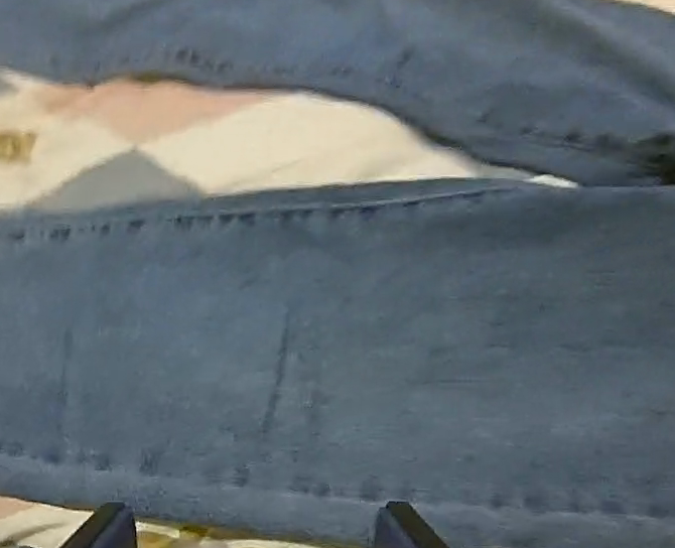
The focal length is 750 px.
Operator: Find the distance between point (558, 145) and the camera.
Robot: About 0.475 meters
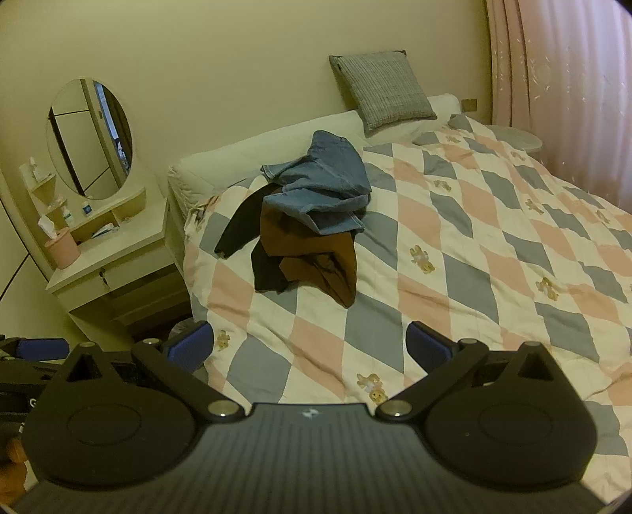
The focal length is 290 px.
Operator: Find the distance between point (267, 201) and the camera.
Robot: About 0.721 meters
